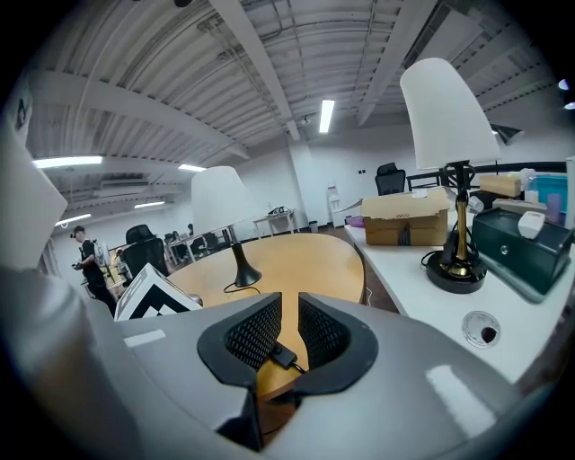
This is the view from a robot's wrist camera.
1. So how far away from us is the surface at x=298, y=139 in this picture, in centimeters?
340.6 centimeters
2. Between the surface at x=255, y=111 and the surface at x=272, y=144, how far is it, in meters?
1.451 meters
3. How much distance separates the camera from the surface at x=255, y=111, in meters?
2.276 meters
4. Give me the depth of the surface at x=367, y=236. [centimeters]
41.5 centimeters
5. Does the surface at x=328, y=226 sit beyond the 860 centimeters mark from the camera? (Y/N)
N
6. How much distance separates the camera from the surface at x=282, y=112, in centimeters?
209.2 centimeters
